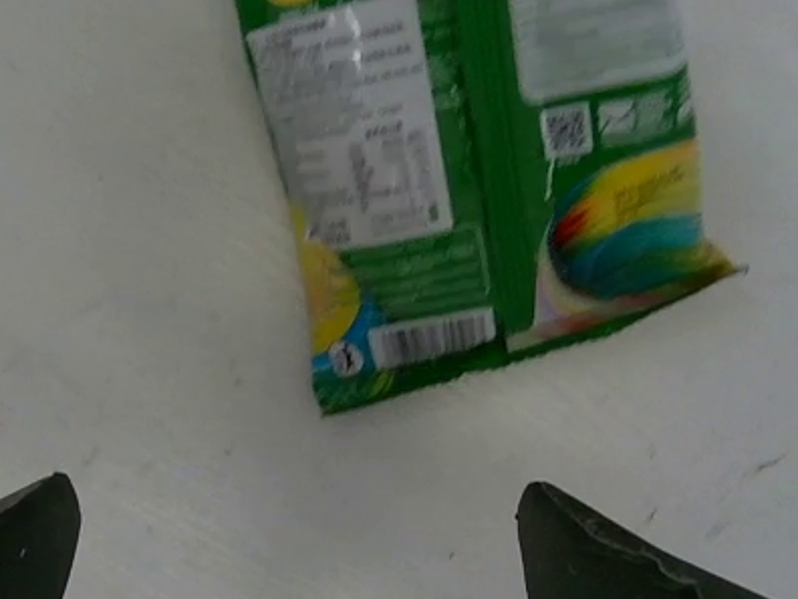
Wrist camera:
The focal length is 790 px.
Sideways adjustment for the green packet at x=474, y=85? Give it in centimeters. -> right: 4.2 cm
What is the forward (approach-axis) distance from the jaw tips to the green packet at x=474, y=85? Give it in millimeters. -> 107 mm
